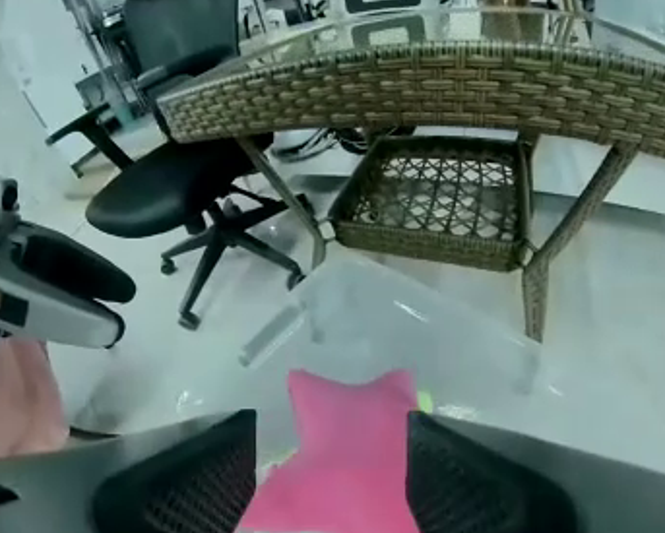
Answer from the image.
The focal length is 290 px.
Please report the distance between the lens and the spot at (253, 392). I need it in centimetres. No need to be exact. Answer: approximately 51 centimetres
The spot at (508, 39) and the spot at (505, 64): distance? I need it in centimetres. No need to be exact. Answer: approximately 2 centimetres
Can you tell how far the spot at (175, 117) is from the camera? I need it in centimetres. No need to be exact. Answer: approximately 33 centimetres
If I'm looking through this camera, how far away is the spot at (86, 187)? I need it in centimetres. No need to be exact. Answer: approximately 227 centimetres
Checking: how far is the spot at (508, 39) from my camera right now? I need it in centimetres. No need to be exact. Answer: approximately 16 centimetres
